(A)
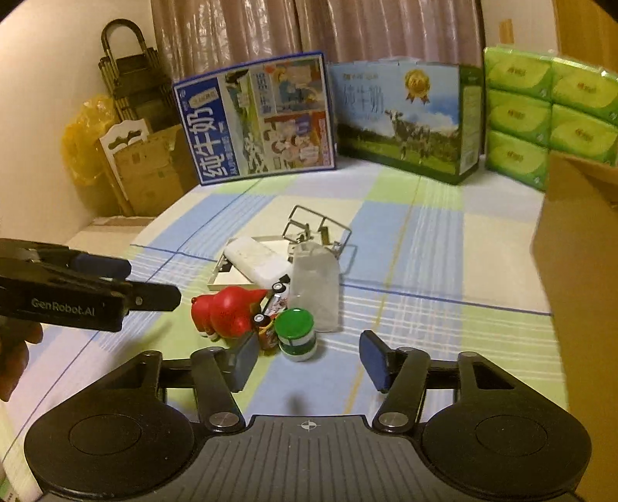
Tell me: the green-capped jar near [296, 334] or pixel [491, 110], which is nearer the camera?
green-capped jar near [296, 334]
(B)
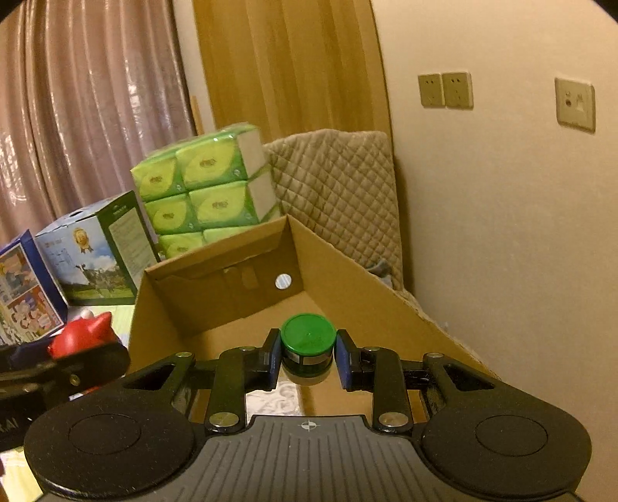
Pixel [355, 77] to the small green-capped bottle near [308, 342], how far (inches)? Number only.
30.9
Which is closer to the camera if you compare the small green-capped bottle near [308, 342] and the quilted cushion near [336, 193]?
small green-capped bottle
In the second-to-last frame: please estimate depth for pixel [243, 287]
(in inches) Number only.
11.8
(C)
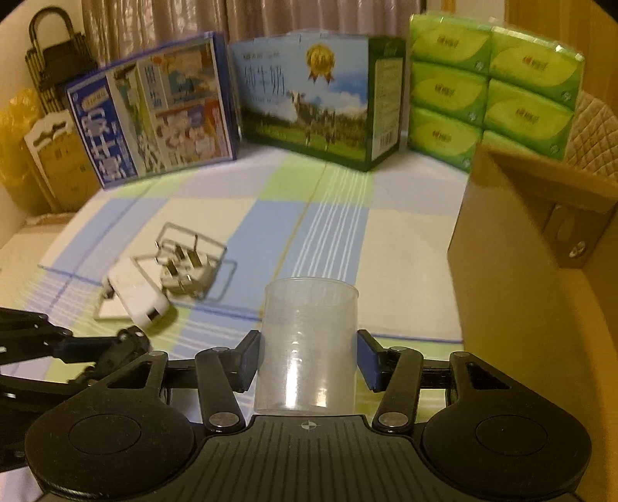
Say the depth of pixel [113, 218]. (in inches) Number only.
14.8
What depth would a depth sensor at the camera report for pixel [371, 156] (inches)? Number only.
15.2
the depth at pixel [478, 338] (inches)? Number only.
7.0
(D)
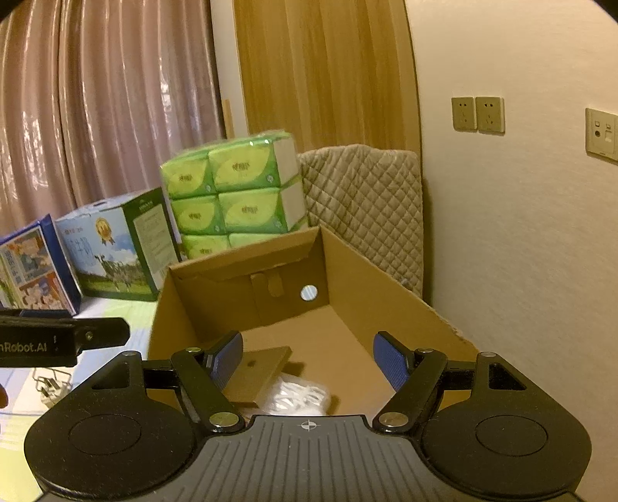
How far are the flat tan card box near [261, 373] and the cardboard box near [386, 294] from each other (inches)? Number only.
6.2
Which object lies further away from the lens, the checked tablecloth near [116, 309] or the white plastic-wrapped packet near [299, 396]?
checked tablecloth
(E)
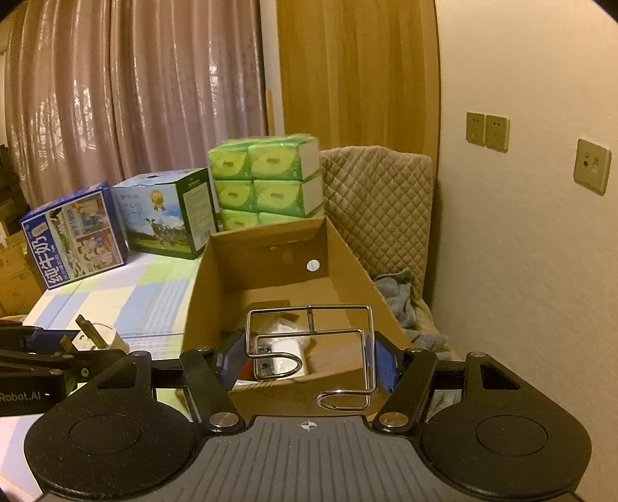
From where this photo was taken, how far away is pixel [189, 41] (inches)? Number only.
43.8
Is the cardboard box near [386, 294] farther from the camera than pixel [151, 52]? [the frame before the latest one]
No.
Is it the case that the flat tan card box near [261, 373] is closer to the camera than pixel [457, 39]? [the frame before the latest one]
Yes.
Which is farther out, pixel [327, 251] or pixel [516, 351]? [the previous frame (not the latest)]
pixel [516, 351]
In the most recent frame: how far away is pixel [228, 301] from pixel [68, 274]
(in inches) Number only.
20.6
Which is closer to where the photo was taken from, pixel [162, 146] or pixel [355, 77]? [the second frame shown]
pixel [355, 77]
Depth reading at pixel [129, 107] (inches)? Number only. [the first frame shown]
50.3
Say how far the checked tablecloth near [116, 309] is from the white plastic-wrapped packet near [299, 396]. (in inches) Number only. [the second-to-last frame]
17.7
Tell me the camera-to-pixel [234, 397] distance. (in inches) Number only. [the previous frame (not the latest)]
10.5
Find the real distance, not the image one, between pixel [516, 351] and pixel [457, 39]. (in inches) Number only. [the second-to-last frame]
32.3
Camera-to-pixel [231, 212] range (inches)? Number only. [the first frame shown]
17.4
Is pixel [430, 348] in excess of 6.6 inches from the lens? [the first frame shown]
Yes.
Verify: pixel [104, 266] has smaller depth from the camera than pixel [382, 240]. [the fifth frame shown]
Yes.
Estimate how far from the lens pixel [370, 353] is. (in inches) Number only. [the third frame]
4.3
